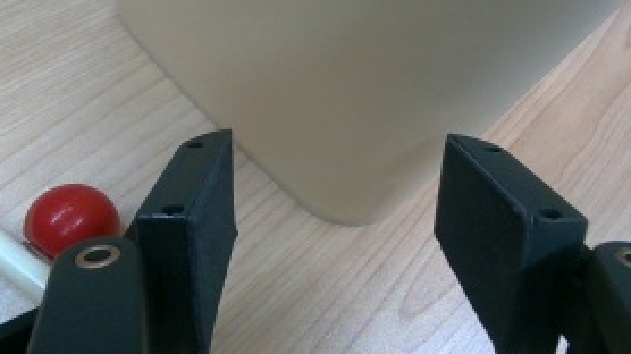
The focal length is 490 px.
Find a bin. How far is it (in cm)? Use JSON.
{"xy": [380, 21], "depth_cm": 9.7}
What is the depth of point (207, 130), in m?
0.18
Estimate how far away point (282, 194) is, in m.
0.17
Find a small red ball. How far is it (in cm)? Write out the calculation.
Pixel: (71, 218)
Edge pixels: (24, 235), (110, 200)
Span in the image = sqrt((110 - 24)**2 + (235 - 200)**2) = 93 px
Real span ~ 2.4 cm
Depth = focal length * real span / span in the image = 490 * 2.4 / 93 = 12.6 cm
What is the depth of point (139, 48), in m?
0.19
